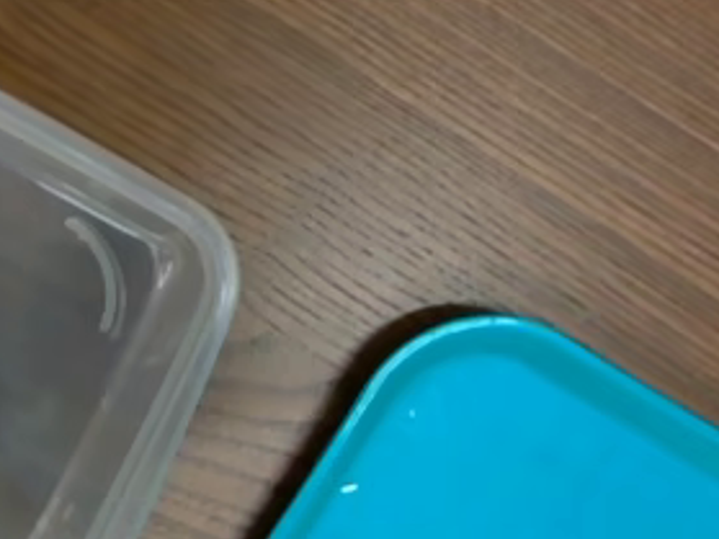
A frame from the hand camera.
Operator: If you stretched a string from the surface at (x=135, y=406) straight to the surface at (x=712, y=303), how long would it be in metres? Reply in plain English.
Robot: As the crow flies, the surface at (x=135, y=406) to the surface at (x=712, y=303) is 0.207 m.
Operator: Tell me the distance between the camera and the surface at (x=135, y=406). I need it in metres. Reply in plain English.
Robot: The surface at (x=135, y=406) lies at roughly 0.270 m from the camera.
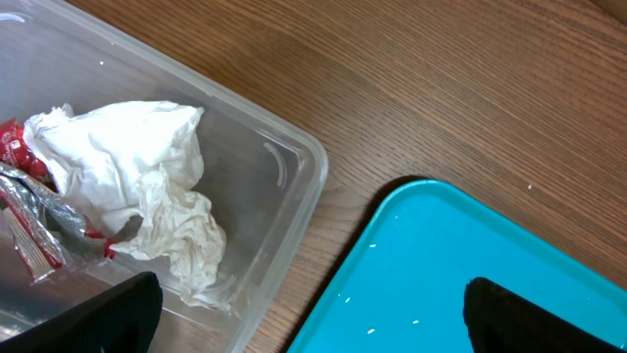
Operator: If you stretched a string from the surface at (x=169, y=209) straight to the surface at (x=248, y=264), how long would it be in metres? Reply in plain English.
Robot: As the crow flies, the surface at (x=169, y=209) to the surface at (x=248, y=264) is 0.085 m.
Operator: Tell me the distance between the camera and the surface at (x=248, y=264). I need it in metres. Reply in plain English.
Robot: The surface at (x=248, y=264) lies at roughly 0.285 m from the camera.
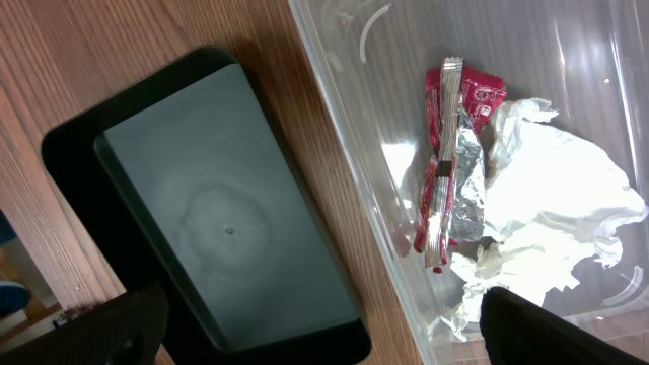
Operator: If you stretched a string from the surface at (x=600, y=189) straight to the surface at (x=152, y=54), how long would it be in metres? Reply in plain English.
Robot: As the crow flies, the surface at (x=600, y=189) to the surface at (x=152, y=54) is 0.342 m.
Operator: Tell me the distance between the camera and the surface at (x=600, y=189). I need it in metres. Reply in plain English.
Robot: The surface at (x=600, y=189) lies at roughly 0.218 m from the camera.
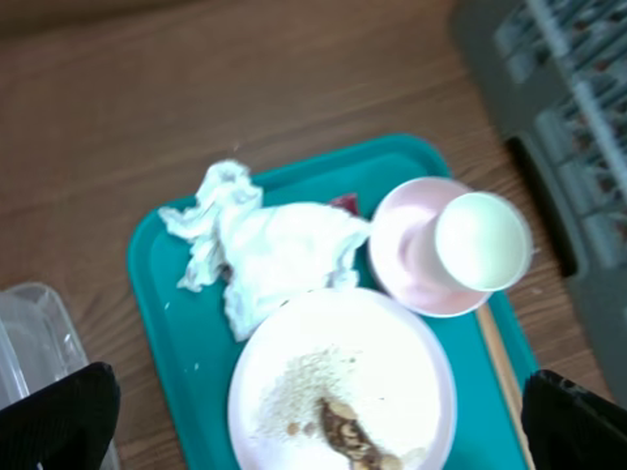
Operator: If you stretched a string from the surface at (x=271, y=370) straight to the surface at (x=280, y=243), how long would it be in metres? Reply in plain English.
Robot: As the crow flies, the surface at (x=271, y=370) to the surface at (x=280, y=243) is 0.105 m.
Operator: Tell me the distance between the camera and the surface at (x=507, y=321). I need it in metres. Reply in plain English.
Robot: The surface at (x=507, y=321) lies at roughly 0.385 m from the camera.
